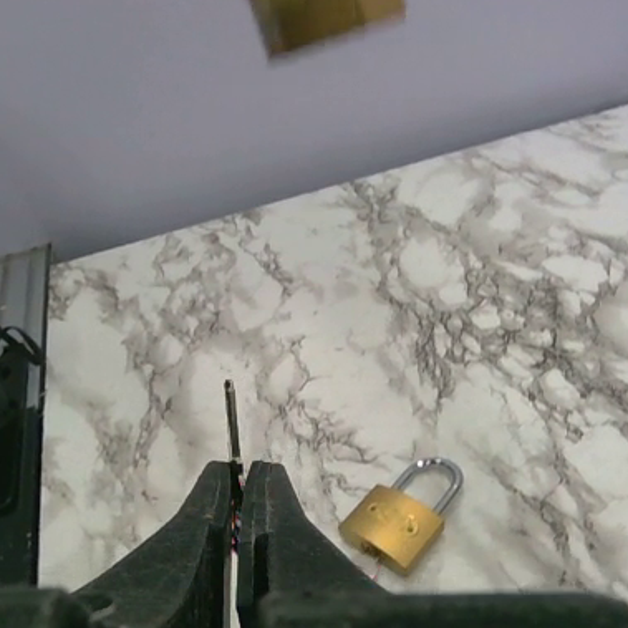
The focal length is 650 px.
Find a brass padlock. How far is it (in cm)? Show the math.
Location: (391, 526)
Endpoints: (379, 485), (439, 533)
Size in the image = √((439 - 379)² + (533 - 485)²) = 77 px
Physical size ≈ 4.5 cm
Distance = focal length · physical size / size in the image = 650 · 4.5 / 77 = 38.0 cm
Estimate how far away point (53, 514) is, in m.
0.445
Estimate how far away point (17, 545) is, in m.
0.426
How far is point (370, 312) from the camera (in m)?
0.546
